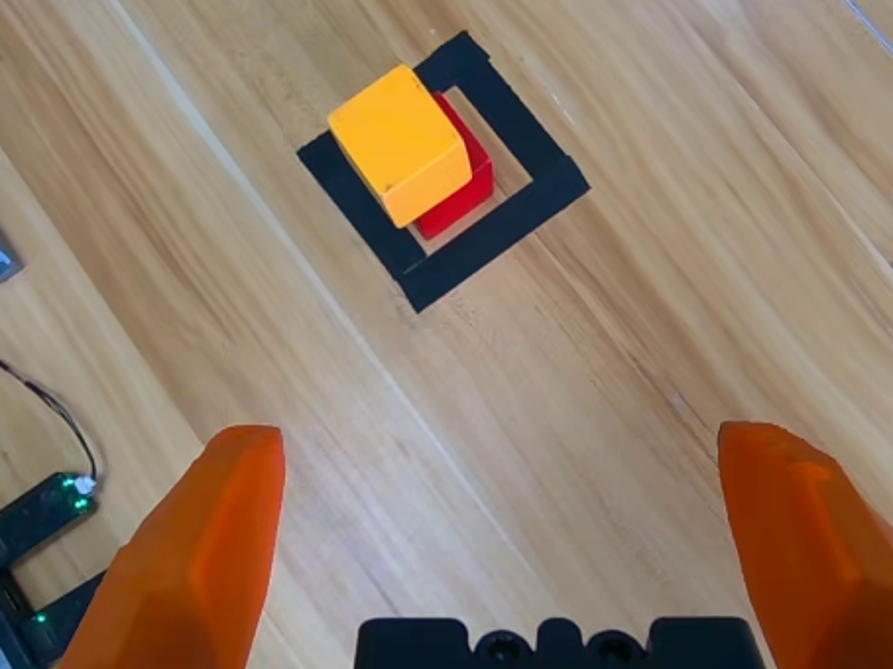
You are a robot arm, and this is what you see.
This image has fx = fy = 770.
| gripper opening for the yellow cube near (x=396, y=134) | 1.5 inches |
